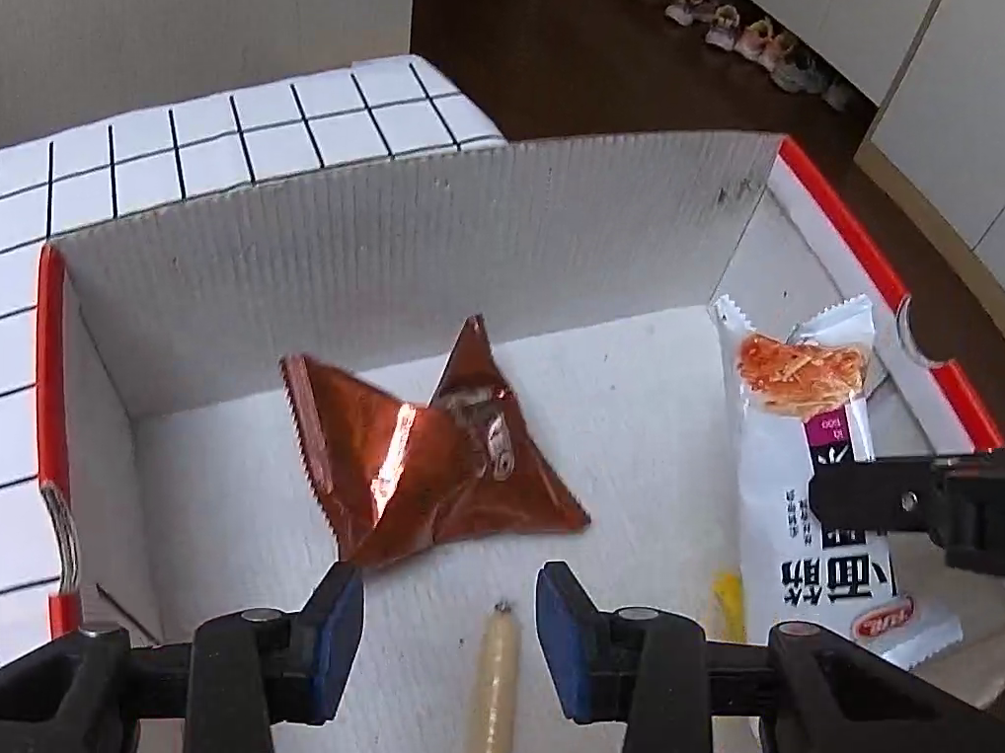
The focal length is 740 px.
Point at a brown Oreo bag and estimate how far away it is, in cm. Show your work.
Position in the image: (405, 478)
Edge pixels: (306, 470), (524, 423)
Size in pixels = √((524 - 306)² + (470 - 423)²) = 223 px
True size ≈ 7.6 cm
Distance from the camera = focal length × true size / size in pixels = 740 × 7.6 / 223 = 25.2 cm
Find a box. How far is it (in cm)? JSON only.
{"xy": [596, 251], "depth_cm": 29.2}
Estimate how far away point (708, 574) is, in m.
0.273
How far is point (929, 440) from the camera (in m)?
0.217
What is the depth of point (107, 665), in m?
0.083
